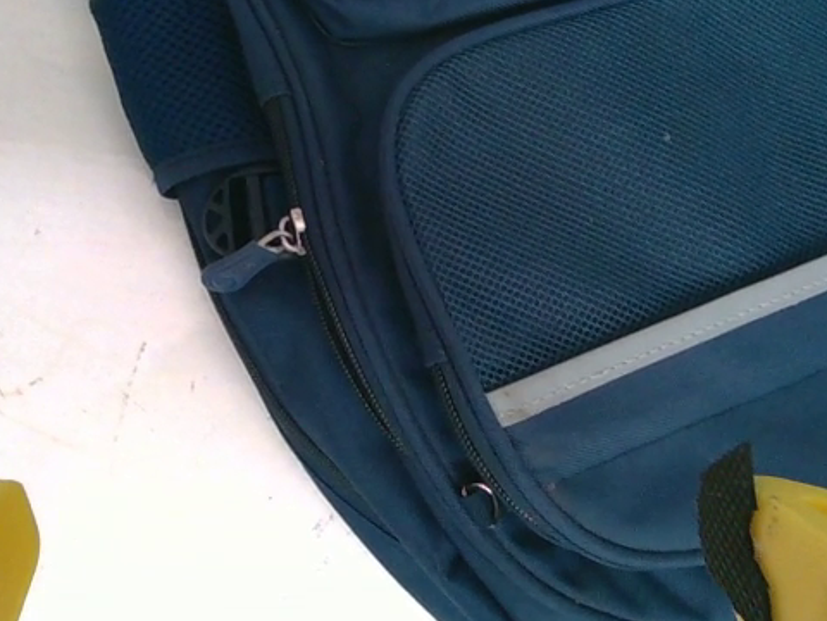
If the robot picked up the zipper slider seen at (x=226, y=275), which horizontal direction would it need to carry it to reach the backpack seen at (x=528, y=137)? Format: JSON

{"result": "right"}

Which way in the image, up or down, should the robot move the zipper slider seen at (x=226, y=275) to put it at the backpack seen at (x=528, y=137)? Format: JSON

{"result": "up"}

